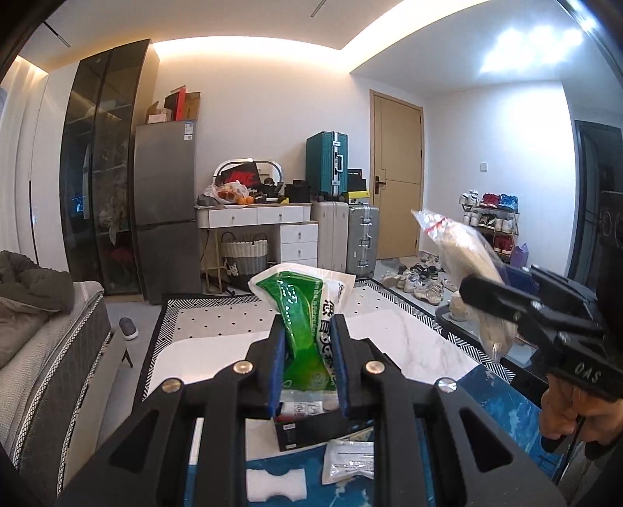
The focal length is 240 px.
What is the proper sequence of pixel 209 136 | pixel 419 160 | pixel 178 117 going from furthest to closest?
1. pixel 419 160
2. pixel 209 136
3. pixel 178 117

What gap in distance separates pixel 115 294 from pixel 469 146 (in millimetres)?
4057

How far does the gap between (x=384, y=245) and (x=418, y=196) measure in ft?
2.845

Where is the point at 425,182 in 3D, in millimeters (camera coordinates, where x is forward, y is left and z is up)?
(2918, -1607, 1050)

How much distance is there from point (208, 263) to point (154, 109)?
4.804 feet

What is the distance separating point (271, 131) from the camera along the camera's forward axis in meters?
2.057

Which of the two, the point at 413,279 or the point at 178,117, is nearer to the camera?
the point at 178,117

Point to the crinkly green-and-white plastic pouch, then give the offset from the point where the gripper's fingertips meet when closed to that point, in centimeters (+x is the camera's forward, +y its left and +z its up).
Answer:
(302, 311), offset (-2.2, 0.3, 1.0)

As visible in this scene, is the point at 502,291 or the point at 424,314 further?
the point at 424,314

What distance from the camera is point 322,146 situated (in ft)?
6.241

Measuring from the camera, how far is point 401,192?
2.839 meters

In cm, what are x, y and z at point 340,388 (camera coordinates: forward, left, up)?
(7.2, -1.1, -4.4)

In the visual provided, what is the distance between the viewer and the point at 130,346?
1.077 m

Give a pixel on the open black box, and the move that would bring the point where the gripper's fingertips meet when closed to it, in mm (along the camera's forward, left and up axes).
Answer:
(312, 426), offset (79, -3, -145)

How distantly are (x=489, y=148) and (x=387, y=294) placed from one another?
2084 millimetres

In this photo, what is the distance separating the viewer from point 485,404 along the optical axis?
0.798ft

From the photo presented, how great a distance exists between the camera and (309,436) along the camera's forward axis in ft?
0.707

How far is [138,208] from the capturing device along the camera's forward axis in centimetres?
138.3

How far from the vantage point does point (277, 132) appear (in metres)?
2.079
